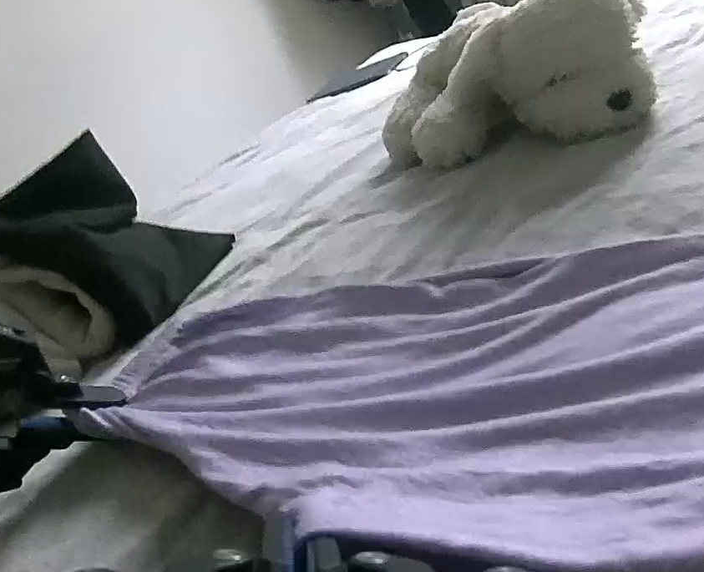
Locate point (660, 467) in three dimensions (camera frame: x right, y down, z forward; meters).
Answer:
(0.077, 0.041, 0.134)

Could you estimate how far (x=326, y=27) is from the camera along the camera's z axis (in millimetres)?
2353

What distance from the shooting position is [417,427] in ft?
0.642

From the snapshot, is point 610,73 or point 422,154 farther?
point 422,154

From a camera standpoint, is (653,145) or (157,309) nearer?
(653,145)

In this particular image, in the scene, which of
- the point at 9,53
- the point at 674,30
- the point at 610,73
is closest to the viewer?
the point at 610,73

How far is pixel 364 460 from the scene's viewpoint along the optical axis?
0.608 feet

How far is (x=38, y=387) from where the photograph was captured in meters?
0.312

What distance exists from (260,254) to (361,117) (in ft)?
1.800

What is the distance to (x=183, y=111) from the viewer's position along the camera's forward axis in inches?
74.84

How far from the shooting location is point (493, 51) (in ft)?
1.421

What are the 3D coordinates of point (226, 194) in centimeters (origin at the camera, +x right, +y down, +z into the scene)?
(-19.0, -14.4, 94.3)

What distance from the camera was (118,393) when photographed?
34.3cm

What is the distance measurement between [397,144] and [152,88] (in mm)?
1509

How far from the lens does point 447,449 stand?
177 mm

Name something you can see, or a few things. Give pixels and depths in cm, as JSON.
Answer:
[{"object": "purple cloth", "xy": [579, 392], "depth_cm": 17.3}, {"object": "toy dog", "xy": [529, 71], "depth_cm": 42.9}]

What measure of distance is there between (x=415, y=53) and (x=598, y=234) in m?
1.358

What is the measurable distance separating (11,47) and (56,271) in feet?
4.661
